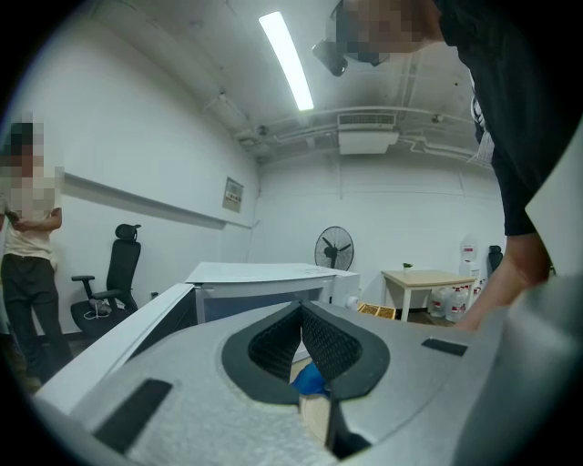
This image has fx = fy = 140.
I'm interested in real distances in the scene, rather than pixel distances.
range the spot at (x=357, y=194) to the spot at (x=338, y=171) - 0.6 m
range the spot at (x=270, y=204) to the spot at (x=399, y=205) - 2.5 m
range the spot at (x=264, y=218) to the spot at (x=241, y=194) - 0.7 m
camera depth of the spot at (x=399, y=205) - 2.1 m
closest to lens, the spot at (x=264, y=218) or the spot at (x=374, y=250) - the spot at (x=374, y=250)
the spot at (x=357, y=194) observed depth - 2.3 m
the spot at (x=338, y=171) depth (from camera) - 2.5 m
